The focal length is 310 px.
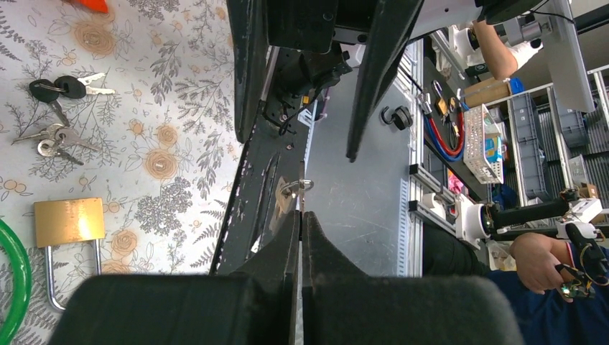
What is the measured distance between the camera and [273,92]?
55.6 cm

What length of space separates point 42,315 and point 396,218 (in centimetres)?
68.3

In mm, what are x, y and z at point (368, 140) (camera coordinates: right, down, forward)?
(153, -86, 760)

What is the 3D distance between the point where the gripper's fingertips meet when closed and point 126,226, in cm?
30.2

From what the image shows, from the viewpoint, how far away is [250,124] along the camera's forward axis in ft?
0.533

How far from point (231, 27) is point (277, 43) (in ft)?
0.188

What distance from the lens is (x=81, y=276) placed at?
0.323 m

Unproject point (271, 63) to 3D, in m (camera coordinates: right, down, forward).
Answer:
(-0.065, -0.208, 0.572)

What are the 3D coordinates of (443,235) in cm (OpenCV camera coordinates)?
(40.5, 17.6, 90.6)

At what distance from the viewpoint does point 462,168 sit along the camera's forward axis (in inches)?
48.83

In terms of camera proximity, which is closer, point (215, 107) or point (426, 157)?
point (215, 107)

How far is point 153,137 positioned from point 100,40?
13.3 cm

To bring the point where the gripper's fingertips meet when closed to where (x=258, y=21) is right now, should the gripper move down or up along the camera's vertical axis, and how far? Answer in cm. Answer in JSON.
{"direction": "up", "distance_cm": 9.1}

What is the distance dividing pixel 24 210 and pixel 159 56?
0.250 metres

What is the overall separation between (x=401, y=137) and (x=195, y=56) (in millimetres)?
612

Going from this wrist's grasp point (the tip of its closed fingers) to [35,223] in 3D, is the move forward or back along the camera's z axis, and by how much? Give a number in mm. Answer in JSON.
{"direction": "forward", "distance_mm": 148}

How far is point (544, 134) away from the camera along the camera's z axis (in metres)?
3.582

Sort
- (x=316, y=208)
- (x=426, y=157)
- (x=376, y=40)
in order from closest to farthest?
(x=376, y=40)
(x=316, y=208)
(x=426, y=157)

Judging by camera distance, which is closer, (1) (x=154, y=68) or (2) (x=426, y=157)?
(1) (x=154, y=68)

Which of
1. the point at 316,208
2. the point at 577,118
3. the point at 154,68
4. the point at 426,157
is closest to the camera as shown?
the point at 154,68

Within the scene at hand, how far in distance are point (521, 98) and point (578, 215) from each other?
12.432ft

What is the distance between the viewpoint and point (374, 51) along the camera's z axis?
140 millimetres

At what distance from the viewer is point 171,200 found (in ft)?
1.325

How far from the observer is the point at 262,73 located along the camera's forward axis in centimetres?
17.1

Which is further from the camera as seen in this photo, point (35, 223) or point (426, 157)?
point (426, 157)

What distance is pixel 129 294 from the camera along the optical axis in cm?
3.2

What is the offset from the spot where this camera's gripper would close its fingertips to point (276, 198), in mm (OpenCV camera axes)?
(-47, 19, 376)
